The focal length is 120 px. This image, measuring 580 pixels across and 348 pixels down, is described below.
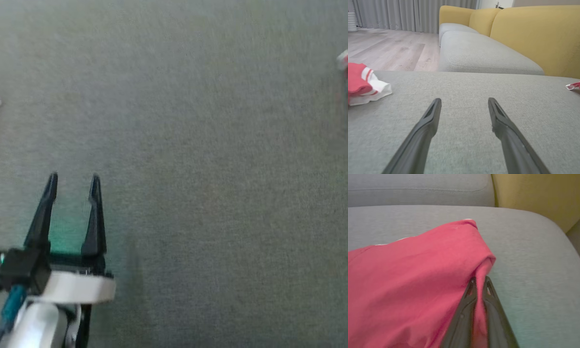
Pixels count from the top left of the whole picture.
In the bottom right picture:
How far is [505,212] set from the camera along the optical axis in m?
0.282

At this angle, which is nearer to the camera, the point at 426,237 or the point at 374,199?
the point at 426,237

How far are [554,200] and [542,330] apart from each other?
0.369m

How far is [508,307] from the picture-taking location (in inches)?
5.94

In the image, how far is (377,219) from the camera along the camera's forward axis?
0.253m

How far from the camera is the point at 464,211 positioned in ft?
0.898

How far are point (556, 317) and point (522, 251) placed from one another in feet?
0.386

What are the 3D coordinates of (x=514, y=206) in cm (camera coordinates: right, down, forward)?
(16.5, -18.0, 38.6)

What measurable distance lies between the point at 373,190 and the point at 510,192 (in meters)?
0.412

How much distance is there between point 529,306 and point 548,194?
1.101ft

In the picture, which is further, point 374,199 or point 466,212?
point 374,199

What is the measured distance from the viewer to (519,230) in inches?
9.61

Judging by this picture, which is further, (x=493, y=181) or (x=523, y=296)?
(x=493, y=181)

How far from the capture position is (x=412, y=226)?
9.47 inches

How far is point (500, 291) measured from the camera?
6.45 inches

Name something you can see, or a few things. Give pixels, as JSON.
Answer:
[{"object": "red garment", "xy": [407, 275]}]

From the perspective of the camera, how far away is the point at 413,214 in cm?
26.4

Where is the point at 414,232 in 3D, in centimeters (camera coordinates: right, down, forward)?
(-8.8, -5.1, 22.8)
